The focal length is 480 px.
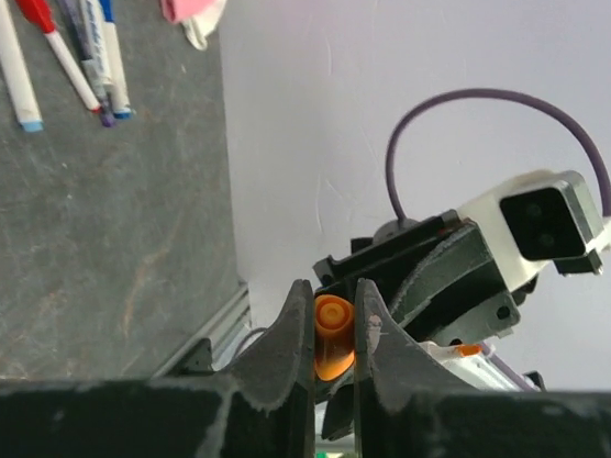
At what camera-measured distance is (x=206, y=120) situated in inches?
26.20

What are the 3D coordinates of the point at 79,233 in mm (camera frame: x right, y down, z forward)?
(-179, 3, 393)

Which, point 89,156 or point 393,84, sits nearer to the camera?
point 89,156

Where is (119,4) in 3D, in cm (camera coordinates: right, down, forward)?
(-17.3, -21.0, 45.5)

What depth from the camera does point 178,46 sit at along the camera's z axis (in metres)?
0.583

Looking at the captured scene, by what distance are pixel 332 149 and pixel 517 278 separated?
532 millimetres

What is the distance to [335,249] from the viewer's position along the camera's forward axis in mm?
799

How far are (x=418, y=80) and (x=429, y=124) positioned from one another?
2.77 inches

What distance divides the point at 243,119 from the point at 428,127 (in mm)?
298

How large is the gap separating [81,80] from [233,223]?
1.336 ft

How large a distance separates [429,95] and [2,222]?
0.604 metres

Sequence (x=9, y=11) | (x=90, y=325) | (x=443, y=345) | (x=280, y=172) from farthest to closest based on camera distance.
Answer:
1. (x=280, y=172)
2. (x=90, y=325)
3. (x=9, y=11)
4. (x=443, y=345)

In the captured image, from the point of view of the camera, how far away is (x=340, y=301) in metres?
0.118

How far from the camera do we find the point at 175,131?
1.871 ft

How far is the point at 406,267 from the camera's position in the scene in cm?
25.4

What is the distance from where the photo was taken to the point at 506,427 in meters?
0.031

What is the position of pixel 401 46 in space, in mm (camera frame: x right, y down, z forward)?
(150, -284, 726)

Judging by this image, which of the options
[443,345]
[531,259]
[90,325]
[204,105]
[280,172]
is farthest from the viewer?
[280,172]

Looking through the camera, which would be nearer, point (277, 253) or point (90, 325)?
point (90, 325)

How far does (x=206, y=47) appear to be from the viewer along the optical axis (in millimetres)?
670

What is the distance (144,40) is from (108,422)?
53.2 centimetres

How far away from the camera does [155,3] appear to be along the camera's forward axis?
1.725 feet
